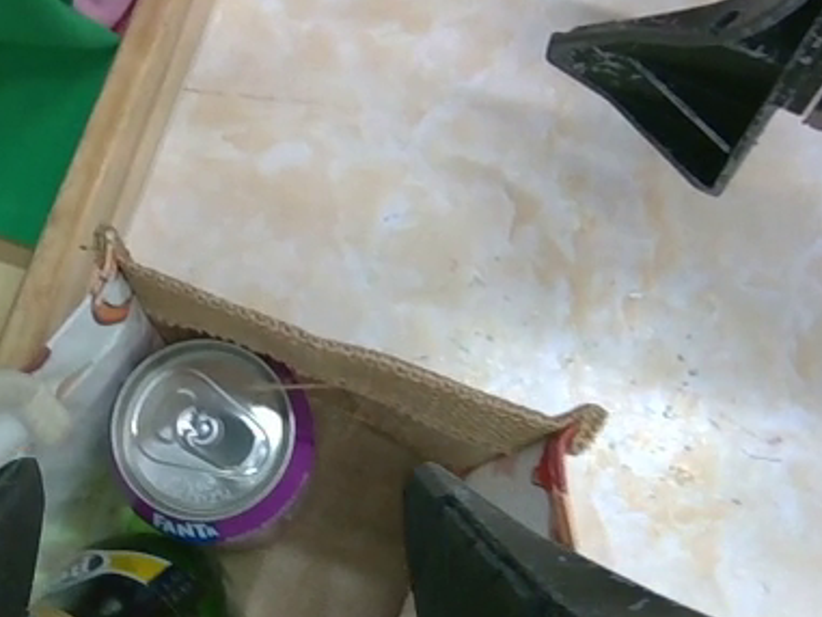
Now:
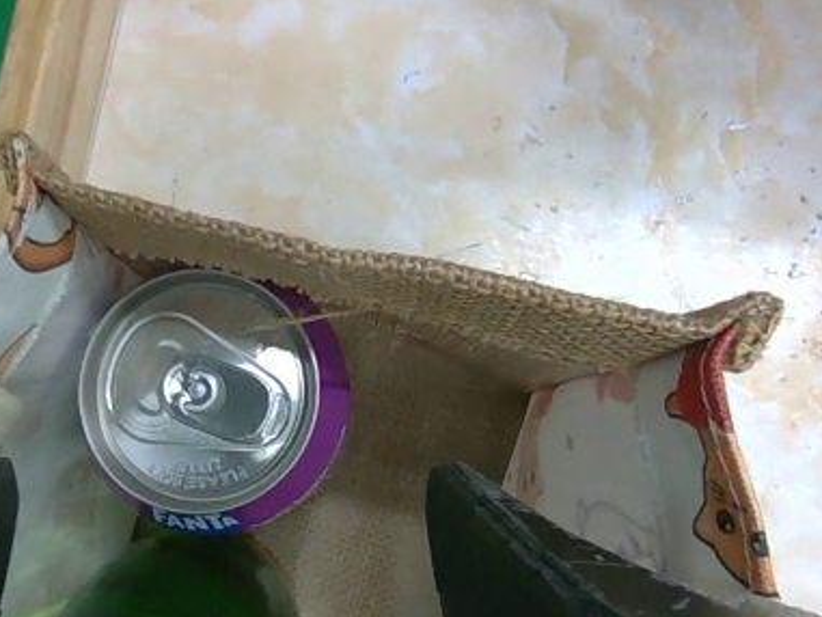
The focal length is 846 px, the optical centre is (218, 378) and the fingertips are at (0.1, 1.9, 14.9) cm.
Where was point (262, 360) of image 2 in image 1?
[254, 414]
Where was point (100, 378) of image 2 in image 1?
[129, 410]
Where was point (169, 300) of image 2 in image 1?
[190, 360]
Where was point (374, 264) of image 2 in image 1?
[344, 351]
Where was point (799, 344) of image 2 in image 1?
[666, 469]
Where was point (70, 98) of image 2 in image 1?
[119, 194]
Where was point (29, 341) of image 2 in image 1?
[84, 375]
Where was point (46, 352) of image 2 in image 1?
[92, 385]
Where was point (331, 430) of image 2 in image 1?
[297, 473]
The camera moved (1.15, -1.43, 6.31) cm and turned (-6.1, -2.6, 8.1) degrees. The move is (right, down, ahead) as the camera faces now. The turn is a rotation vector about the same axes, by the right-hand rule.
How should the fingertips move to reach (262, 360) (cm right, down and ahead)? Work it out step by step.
Match in image 1: (254, 414)
Lens distortion: small
Without the rotation = (254, 414) rotated by (6.1, 2.6, -8.1) degrees = (291, 316)
Disparity in y = 316 − 360 = -44 px
Pixels from centre = 316 − 378 = -62 px
Depth = (focal length × move down − pixels from centre × move ahead) / disparity = (846 × (-1.43) − (-62) × 6.31) / (-44) = (-1209.78 − (-391.22)) / (-44) = -818.56 / (-44) = 18.6 cm
Right of the camera = (x − centre x) × depth / focal length = (262 − 218) × 18.6 / 846 = 1.0 cm
Down from the camera = (y − centre y) × depth / focal length = (360 − 378) × 18.6 / 846 = -0.4 cm
Offset = (right, down, depth) − fingertips = (1.0, -0.4, 18.6) − (0.1, 1.9, 14.9) = (0.9, -2.3, 3.7) cm
If I closed now, would that point be between the fingertips? no
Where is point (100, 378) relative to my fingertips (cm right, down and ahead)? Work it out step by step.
Match in image 1: (129, 410)
Lens distortion: small
Without the rotation = (129, 410) rotated by (6.1, 2.6, -8.1) degrees = (167, 330)
Disparity in x = 167 − 100 = 67 px
Pixels from centre = 167 − 218 = -51 px
Depth = (focal length × move right − pixels from centre × move ahead) / disparity = (846 × 1.15 − (-51) × 6.31) / 67 = (972.9 − (-321.81)) / 67 = 1294.71 / 67 = 19.3 cm
Right of the camera = (x − centre x) × depth / focal length = (100 − 218) × 19.3 / 846 = -2.7 cm
Down from the camera = (y − centre y) × depth / focal length = (378 − 378) × 19.3 / 846 = 0.0 cm
Offset = (right, down, depth) − fingertips = (-2.7, 0.0, 19.3) − (0.1, 1.9, 14.9) = (-2.8, -1.9, 4.4) cm
If I closed now, would that point be between the fingertips? no
